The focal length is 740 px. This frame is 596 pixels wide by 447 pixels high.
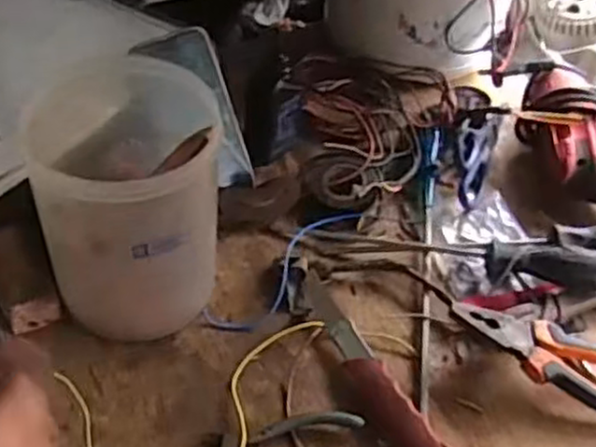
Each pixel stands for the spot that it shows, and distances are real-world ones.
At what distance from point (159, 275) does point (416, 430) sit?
0.706 ft

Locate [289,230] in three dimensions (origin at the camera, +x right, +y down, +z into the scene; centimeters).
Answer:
(-0.8, 0.7, 67.9)

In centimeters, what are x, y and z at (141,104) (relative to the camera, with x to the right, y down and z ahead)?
(-13.2, -10.0, 62.1)

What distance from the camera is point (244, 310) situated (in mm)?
612

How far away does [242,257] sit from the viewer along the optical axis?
2.147ft

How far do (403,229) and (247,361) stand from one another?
0.680 feet

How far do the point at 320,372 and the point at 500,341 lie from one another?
0.458ft

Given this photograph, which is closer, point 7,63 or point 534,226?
point 7,63

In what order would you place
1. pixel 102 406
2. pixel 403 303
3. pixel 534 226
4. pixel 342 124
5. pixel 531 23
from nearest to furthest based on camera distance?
pixel 102 406 < pixel 403 303 < pixel 534 226 < pixel 342 124 < pixel 531 23

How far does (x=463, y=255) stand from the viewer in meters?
0.66

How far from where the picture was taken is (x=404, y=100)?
2.620 ft

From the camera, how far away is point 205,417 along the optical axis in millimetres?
542

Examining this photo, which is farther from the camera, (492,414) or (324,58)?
(324,58)

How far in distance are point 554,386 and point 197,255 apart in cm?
29.2

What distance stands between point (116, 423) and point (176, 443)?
1.84 inches

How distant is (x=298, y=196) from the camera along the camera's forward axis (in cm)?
68.8

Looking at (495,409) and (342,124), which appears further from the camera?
(342,124)

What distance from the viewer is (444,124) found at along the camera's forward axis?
754 mm

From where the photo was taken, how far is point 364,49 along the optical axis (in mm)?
826

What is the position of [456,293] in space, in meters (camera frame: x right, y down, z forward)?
(0.139, 0.062, 0.648)

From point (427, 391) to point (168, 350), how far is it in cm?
20.5

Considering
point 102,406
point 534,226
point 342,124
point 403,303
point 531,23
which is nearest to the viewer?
point 102,406

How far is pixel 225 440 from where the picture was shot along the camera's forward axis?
52.2 centimetres
